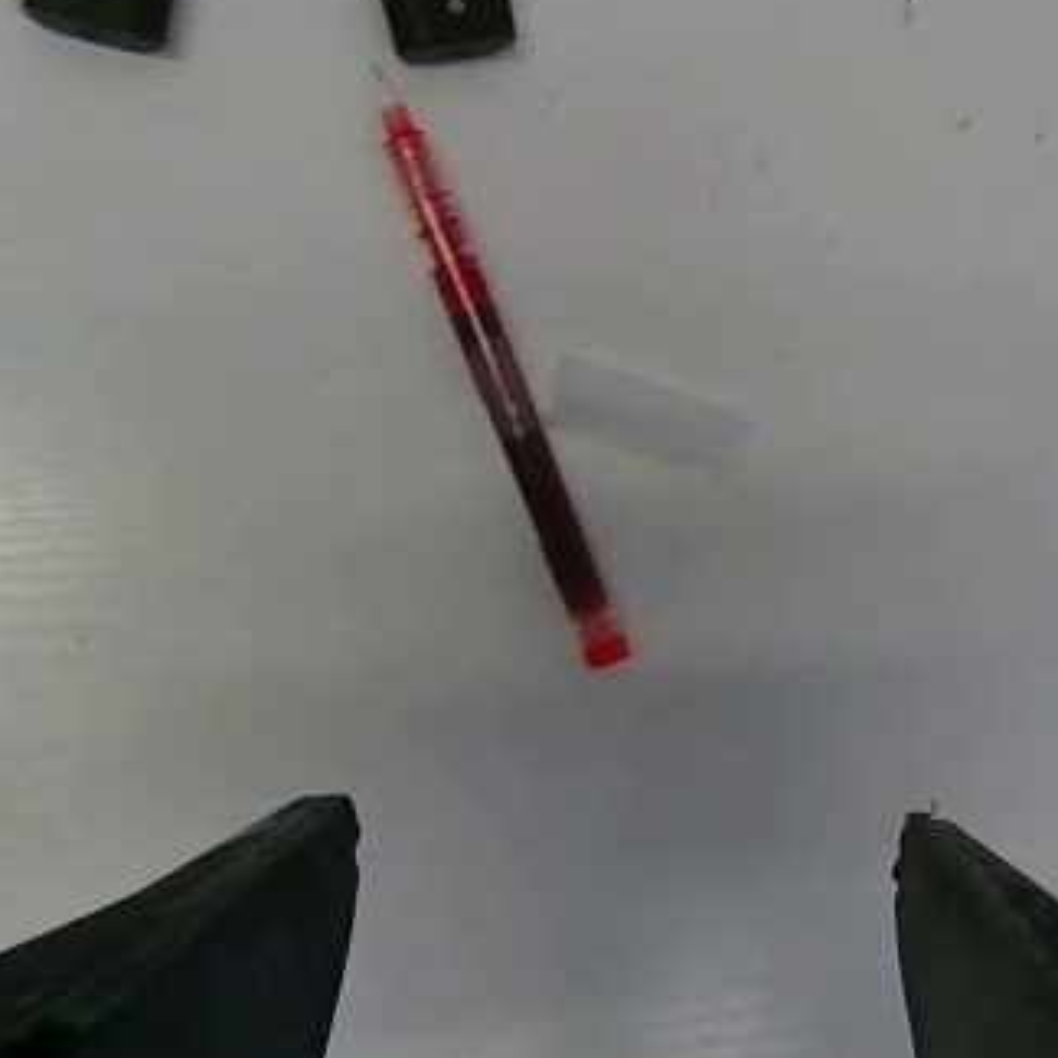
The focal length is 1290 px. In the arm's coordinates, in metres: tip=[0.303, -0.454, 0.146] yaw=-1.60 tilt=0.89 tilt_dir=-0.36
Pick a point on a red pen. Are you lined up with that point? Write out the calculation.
Red pen: pixel (462, 288)
Spot straight below the gripper: (422, 746)
Error right in the image ≈ 0.005 m
Error up in the image ≈ 0.090 m
Image right, in the arm's axes = (cos(yaw), sin(yaw)) = (cos(-1.60), sin(-1.60)) = (-0.029, -1.000)
Image up, in the arm's axes = (-sin(yaw), cos(yaw)) = (1.000, -0.029)
Move = error right × image right + error up × image up = 0.005 × (-0.029, -1.000) + 0.090 × (1.000, -0.029) = (0.090, -0.008) m
Goal = tip + move = (0.303, -0.454) + (0.090, -0.008) = (0.393, -0.462) m
Distance to move = √(0.090² + (-0.008)²) = 0.090 m
Lined up (within 0.02 m)? 0.090 ≥ 0.02, so no
